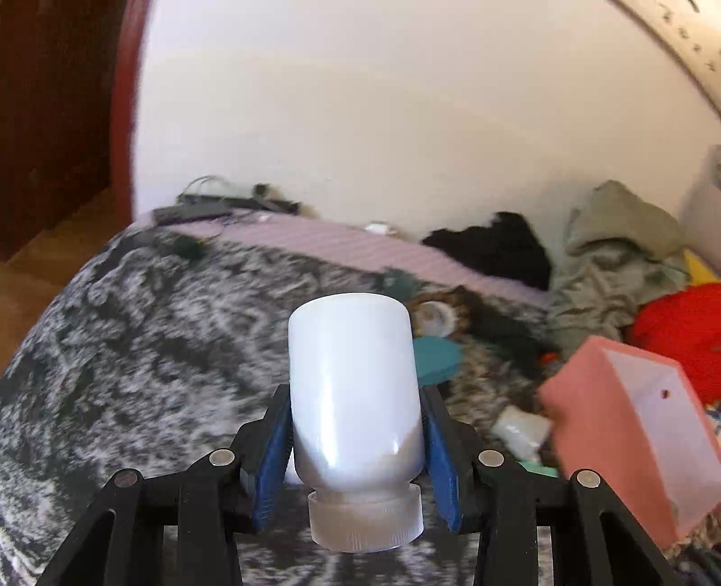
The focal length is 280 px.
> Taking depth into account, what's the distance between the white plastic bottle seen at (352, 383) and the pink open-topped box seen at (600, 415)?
Around 371 millimetres.
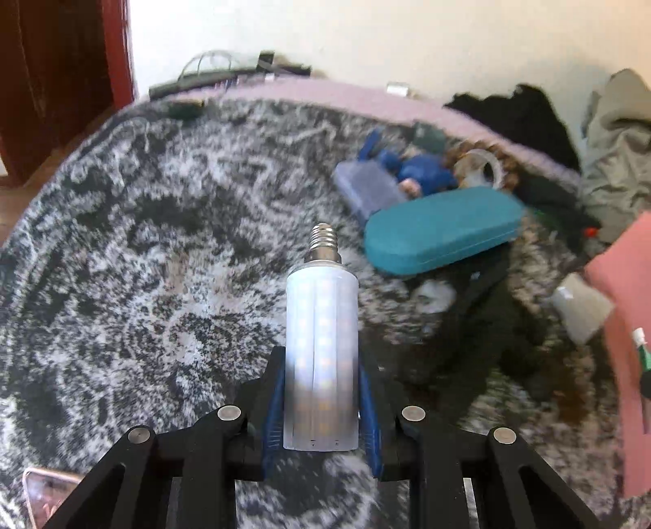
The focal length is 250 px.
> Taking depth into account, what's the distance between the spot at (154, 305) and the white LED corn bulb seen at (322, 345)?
Around 160 millimetres.
